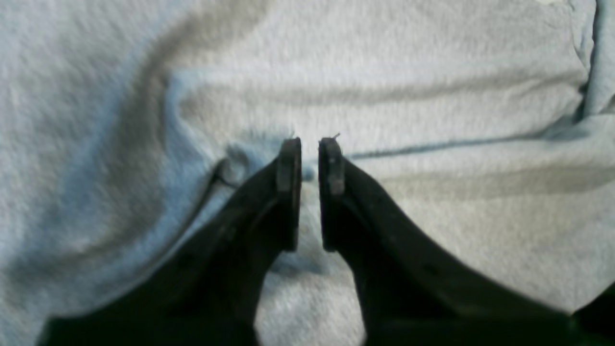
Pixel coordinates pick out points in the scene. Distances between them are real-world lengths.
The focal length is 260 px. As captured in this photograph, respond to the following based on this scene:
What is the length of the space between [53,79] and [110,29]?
3.4 centimetres

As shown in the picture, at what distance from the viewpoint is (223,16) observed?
133 millimetres

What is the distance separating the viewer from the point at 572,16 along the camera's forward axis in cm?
20.7

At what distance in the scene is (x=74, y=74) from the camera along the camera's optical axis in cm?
11.8

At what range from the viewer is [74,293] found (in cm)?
12.2

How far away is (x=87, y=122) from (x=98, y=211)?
4.2cm

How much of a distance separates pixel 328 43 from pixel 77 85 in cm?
12.7

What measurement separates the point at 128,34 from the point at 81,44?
20 millimetres

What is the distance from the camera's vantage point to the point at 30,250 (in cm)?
11.6

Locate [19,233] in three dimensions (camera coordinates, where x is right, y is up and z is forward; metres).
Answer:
(-0.131, -0.026, 0.114)

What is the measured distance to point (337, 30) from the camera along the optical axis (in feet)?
0.501

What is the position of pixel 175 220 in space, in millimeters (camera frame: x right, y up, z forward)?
(-69, -22, 131)

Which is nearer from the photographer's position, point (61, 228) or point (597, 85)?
point (61, 228)

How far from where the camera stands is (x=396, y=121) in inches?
6.51

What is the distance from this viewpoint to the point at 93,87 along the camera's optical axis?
12.0cm

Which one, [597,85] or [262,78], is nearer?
[262,78]

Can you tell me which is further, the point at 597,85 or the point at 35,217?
the point at 597,85
